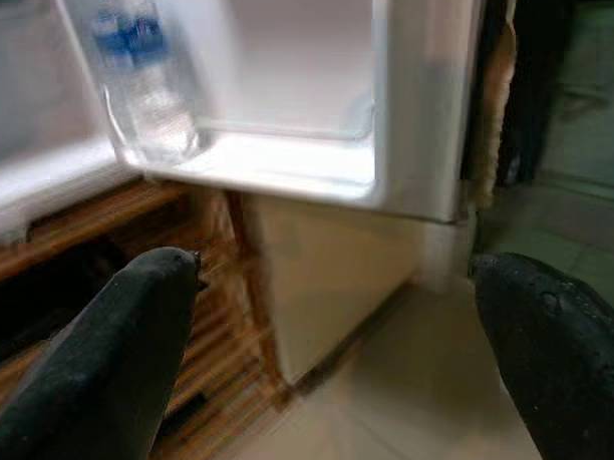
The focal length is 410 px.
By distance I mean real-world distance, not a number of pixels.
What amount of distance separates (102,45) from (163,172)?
12.1 cm

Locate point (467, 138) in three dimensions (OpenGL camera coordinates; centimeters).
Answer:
(12.2, 7.0, -30.9)

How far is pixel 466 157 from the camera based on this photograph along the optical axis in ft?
1.041

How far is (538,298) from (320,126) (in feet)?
0.969

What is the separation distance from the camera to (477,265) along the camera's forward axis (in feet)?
0.332

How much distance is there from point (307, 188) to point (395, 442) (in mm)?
726

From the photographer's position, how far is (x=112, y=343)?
61mm

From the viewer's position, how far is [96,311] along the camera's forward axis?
0.220 feet

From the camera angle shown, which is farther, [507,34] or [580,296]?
[507,34]

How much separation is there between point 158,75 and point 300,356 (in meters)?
0.642

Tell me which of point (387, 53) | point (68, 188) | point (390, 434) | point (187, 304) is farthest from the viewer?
point (390, 434)

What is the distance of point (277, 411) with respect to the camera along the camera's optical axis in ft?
2.949

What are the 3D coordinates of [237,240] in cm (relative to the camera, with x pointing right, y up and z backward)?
(-11.5, -1.7, -67.4)

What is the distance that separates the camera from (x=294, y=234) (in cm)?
69.6

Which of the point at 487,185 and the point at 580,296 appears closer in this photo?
the point at 580,296

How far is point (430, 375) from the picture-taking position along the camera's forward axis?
36.48 inches

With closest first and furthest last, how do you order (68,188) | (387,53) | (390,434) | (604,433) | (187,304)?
(604,433)
(187,304)
(387,53)
(68,188)
(390,434)

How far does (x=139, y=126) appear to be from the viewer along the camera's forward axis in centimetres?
38.6

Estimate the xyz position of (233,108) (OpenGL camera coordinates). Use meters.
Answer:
(-0.072, 0.119, -0.396)

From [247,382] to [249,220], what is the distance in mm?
409

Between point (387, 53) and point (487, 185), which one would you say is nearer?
point (387, 53)

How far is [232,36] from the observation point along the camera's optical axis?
354 millimetres

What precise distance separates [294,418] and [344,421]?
108mm
